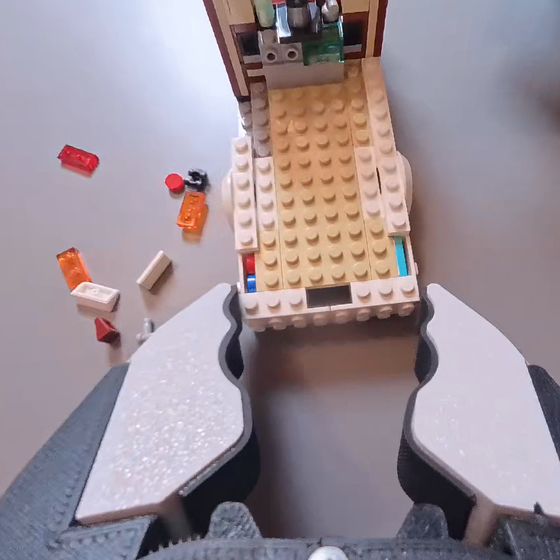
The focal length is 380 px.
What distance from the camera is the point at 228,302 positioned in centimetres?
11.5

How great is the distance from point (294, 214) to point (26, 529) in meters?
0.119

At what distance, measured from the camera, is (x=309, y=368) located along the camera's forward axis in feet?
0.477

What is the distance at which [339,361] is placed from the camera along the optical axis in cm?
14.4

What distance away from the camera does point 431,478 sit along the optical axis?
0.206 ft

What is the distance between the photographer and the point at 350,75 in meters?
0.167

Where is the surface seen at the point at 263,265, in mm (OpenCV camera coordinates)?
(-5, -4, 146)

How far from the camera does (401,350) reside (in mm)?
142

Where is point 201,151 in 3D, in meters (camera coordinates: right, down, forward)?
(-0.034, -0.058, 0.188)

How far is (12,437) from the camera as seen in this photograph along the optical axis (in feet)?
0.509

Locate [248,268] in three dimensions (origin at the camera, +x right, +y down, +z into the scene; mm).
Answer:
(-11, -3, 150)

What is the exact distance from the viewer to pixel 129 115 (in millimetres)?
201

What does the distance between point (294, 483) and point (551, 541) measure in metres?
0.097

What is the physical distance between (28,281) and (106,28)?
0.138m

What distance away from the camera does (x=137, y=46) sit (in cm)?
21.5
